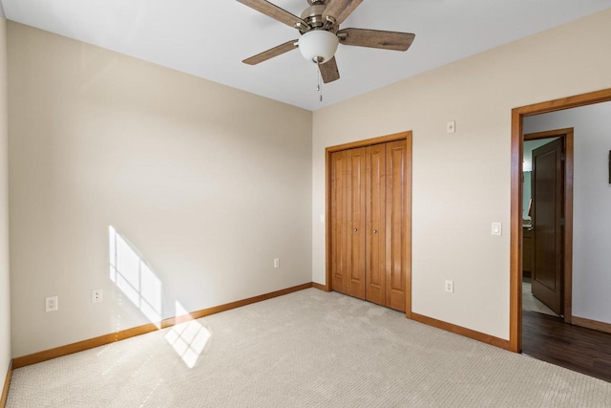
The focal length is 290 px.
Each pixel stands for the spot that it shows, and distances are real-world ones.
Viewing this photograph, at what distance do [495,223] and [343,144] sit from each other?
2.03 m

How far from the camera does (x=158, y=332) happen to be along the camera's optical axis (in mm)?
2852

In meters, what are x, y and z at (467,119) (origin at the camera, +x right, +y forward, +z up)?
(1.53, 2.77, 0.80)

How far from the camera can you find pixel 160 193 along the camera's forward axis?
293 centimetres

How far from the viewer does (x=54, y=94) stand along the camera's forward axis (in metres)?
2.37

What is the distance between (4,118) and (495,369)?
4011 millimetres

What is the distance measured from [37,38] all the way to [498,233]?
411 centimetres

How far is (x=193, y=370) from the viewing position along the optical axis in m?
2.21

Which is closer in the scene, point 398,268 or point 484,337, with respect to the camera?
point 484,337

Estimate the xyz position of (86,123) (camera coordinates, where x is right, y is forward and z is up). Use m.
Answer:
(-1.88, 2.51, 0.69)

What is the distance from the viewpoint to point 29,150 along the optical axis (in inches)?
89.3

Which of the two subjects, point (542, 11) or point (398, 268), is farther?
point (398, 268)

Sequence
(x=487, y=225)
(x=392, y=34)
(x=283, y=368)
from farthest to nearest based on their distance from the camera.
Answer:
(x=487, y=225) > (x=283, y=368) > (x=392, y=34)

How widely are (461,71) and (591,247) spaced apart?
88.1 inches

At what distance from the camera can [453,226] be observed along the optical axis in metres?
2.87

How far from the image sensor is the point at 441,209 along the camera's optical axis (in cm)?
297

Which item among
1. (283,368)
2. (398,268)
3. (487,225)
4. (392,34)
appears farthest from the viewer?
(398,268)

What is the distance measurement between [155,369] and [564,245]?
4.09 metres

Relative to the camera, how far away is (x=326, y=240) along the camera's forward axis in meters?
4.19

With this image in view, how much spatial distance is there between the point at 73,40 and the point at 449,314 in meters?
4.19

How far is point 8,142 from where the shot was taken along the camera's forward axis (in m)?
2.18

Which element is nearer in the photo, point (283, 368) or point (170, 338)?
point (283, 368)

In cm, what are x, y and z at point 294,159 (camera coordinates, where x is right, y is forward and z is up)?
(-16, 415, 64)
